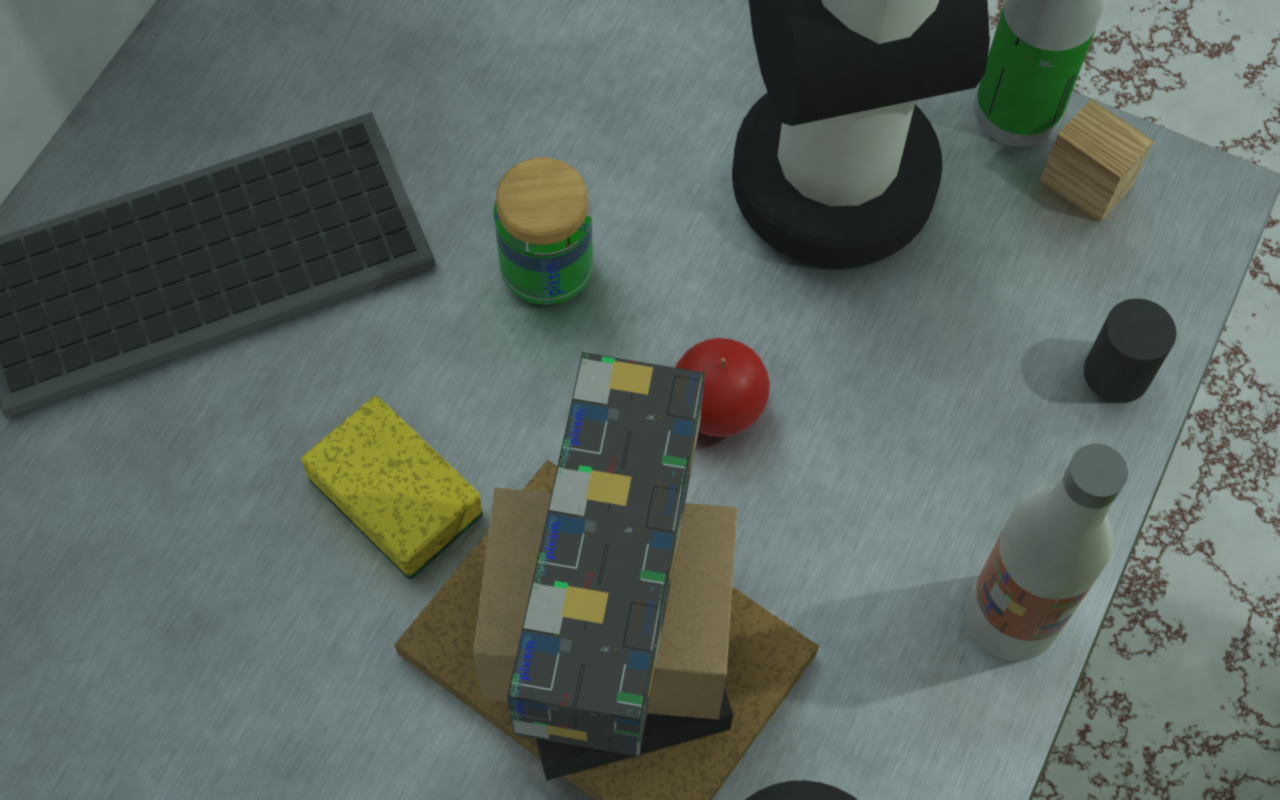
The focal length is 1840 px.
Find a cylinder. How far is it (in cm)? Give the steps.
Position in the image: (1129, 350)
Edges: (1106, 399), (1154, 302)
Apparent span = √((1154 − 1106)² + (399 − 302)²) = 108 px
Physical span ≈ 7.4 cm
Distance from the camera = focal length × physical span / apparent span = 1840 × 7.4 / 108 = 126.1 cm
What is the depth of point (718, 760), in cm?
109.9
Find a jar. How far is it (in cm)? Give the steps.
Position in the image: (544, 231)
Edges: (496, 232), (591, 229)
Apparent span = √((591 − 496)² + (232 − 229)²) = 95 px
Physical span ≈ 6.1 cm
Distance from the camera = focal length × physical span / apparent span = 1840 × 6.1 / 95 = 118.1 cm
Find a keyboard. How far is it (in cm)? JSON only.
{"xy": [201, 261], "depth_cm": 124.8}
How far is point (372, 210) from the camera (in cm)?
127.0
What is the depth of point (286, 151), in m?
1.286
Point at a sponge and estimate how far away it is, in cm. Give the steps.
Position in the image: (393, 486)
Edges: (336, 428), (451, 543)
Apparent span = √((451 − 336)² + (543 − 428)²) = 163 px
Physical span ≈ 10.5 cm
Distance from the camera = focal length × physical span / apparent span = 1840 × 10.5 / 163 = 118.5 cm
